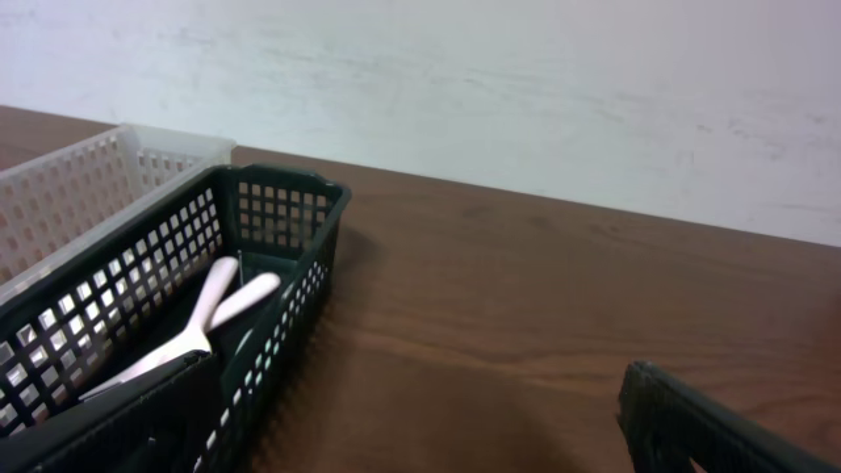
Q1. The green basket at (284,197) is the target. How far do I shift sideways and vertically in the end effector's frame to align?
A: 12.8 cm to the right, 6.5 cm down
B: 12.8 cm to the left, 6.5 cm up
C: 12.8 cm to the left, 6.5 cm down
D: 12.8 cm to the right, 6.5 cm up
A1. C

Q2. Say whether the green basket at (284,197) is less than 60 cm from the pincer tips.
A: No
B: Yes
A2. B

